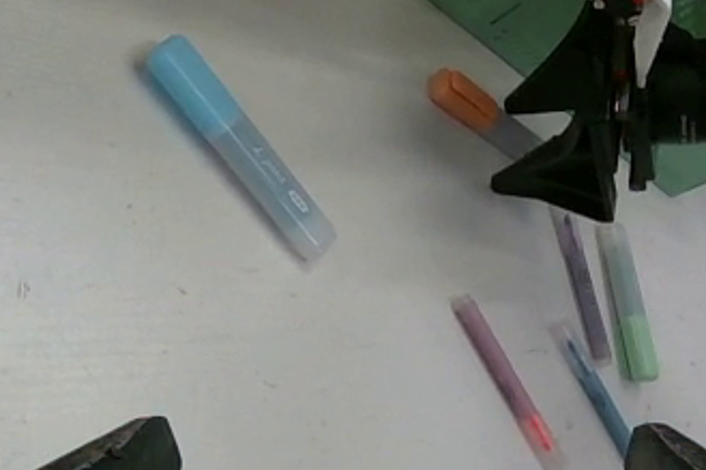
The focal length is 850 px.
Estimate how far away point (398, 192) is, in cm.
47.3
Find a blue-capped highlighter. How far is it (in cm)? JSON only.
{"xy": [183, 76], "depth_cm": 36.9}
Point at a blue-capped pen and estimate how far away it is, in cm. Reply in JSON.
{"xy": [576, 355], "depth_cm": 54.6}
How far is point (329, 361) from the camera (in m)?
0.408
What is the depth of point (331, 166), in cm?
44.2
